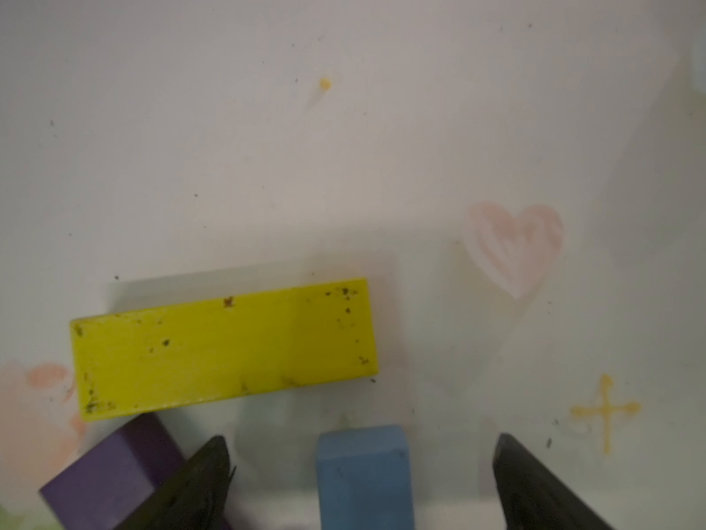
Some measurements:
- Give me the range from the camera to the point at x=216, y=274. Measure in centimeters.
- 10.4 cm
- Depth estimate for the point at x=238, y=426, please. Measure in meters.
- 0.103 m
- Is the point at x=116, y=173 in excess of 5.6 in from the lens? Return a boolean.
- false
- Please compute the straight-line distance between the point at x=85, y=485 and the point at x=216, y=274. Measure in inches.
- 2.7 in
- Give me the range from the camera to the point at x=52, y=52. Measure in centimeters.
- 10.6 cm
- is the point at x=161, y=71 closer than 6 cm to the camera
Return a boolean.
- false
